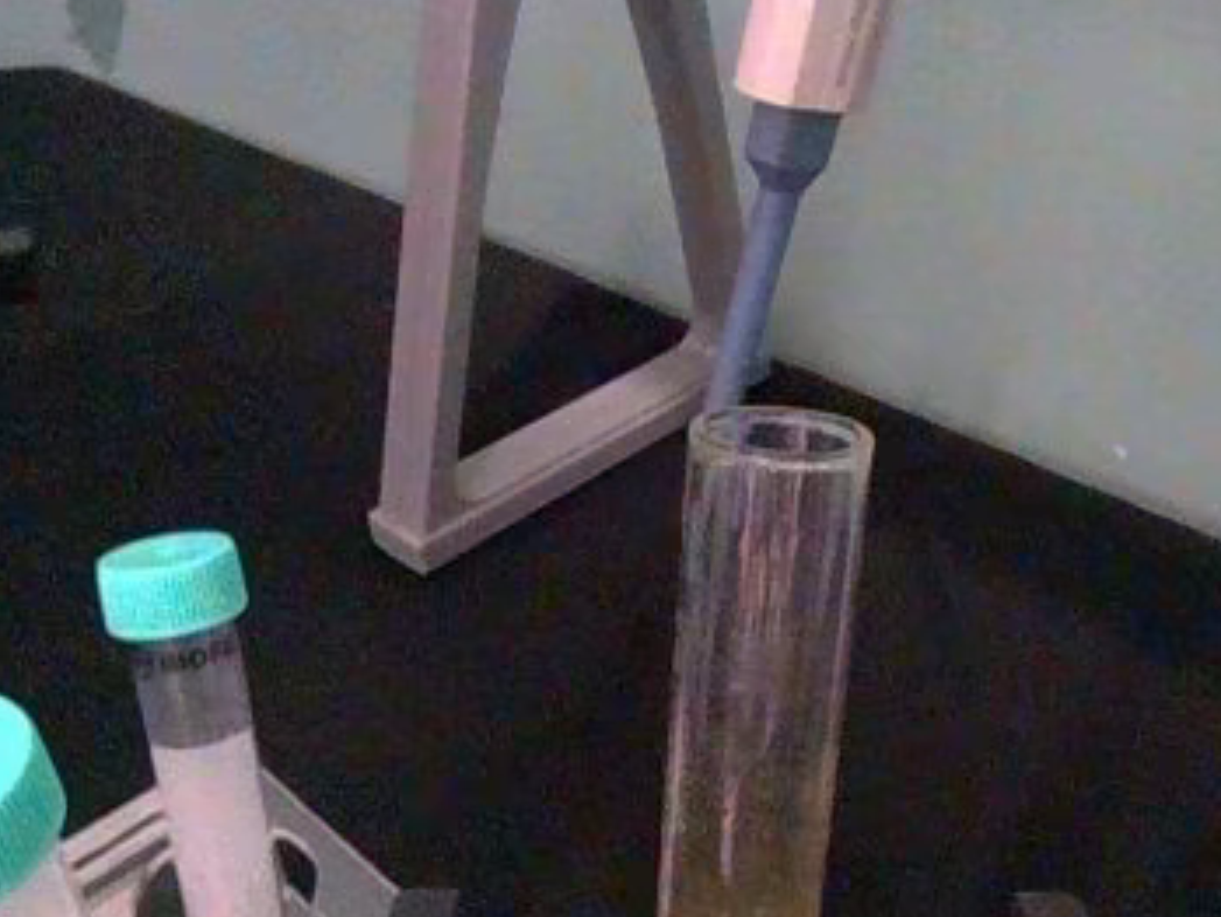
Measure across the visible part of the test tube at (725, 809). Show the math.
Real span: about 1.7 cm
Edges: (667, 804), (827, 819)
Span in the image = sqrt((827 - 667)^2 + (819 - 804)^2) = 161 px
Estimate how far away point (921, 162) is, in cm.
44.5
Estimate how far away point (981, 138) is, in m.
0.427
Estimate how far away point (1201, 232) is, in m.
0.392
